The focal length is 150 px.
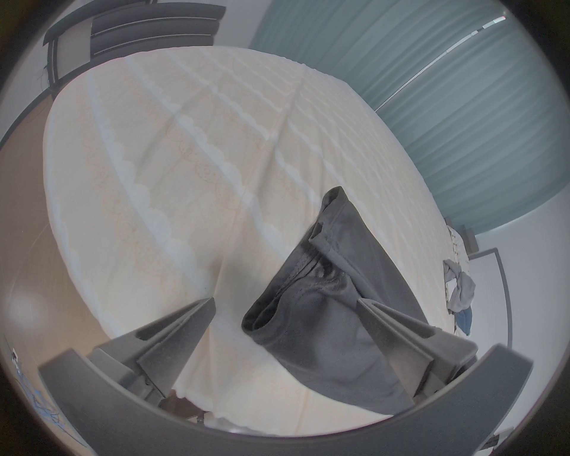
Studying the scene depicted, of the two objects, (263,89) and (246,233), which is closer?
(246,233)

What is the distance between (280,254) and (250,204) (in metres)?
0.051

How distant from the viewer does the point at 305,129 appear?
0.229 metres

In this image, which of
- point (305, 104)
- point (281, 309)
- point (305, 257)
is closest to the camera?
point (281, 309)

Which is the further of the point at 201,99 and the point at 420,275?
the point at 420,275

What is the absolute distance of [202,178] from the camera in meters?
0.120

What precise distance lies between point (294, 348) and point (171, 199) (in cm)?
15.0

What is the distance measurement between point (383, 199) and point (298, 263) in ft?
0.872

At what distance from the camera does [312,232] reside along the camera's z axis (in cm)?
15.2

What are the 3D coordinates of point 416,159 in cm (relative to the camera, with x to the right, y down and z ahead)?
(121.6, -63.0, 106.7)

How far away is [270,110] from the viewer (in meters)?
0.205

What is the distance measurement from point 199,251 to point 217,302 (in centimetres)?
3.8

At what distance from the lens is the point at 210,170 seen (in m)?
0.126

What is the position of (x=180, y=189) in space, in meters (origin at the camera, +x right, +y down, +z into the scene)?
(-0.083, -0.031, 0.107)

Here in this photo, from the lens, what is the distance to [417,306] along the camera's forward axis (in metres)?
0.218

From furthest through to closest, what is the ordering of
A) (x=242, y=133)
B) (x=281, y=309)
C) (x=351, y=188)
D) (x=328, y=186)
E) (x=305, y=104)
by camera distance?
(x=305, y=104) > (x=351, y=188) > (x=328, y=186) > (x=242, y=133) > (x=281, y=309)

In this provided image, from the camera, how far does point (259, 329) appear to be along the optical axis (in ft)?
0.312

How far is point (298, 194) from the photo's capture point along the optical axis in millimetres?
170

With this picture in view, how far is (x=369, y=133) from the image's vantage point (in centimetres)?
43.2

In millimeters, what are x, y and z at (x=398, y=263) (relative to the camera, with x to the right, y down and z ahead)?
(211, 65, 239)

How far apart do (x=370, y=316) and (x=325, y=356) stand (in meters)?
0.073
